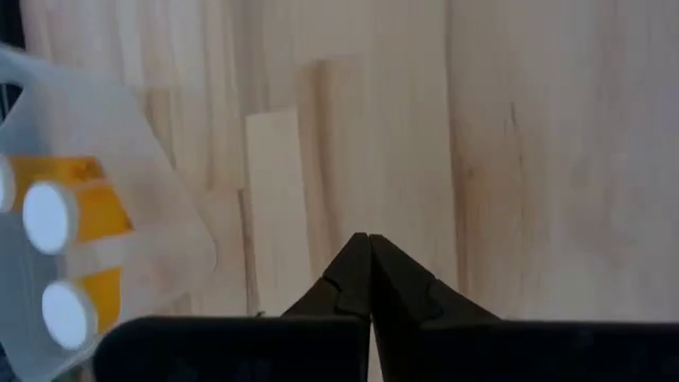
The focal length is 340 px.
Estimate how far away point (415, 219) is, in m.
0.198
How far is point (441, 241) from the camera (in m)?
0.194
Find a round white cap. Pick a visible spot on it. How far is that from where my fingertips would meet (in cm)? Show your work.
Where the fingertips would meet: at (373, 254), depth ≈ 11.0 cm
Round white cap: at (50, 206), depth ≈ 21.3 cm
Ahead = object depth - fingertip depth = 21.3 - 11.0 = 10.3 cm
Right of the fingertips ≈ -19.3 cm
Down from the fingertips ≈ -1.2 cm
Total distance = √(ahead² + right² + down²) = √(10.3² + (-19.3)² + (-1.2)²) = 21.9 cm
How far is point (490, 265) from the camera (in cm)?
18.5
